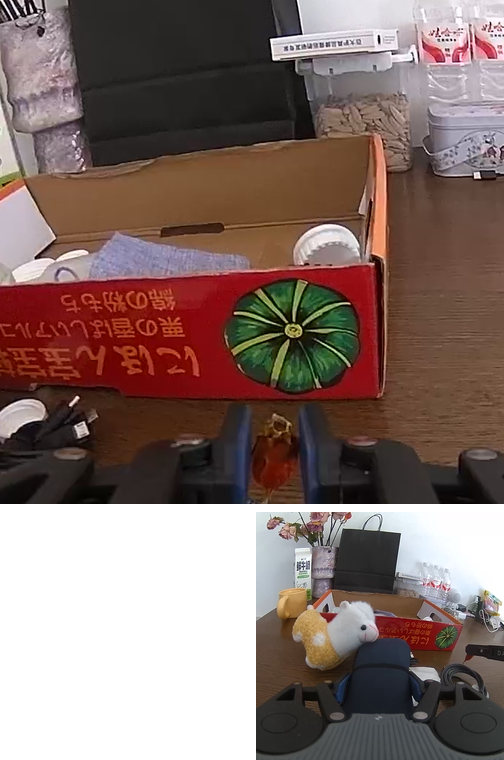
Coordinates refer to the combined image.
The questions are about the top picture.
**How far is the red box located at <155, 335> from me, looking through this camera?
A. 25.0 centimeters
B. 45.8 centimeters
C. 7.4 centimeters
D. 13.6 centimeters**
A. 25.0 centimeters

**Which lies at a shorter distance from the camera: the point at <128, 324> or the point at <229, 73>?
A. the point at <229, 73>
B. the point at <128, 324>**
B. the point at <128, 324>

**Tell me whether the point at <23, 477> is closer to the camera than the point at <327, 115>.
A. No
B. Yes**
B. Yes

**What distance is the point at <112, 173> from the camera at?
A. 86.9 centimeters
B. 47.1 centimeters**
B. 47.1 centimeters

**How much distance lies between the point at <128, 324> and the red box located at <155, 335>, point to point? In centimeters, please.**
1.4 centimeters

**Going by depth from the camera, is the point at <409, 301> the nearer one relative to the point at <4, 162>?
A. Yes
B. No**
A. Yes

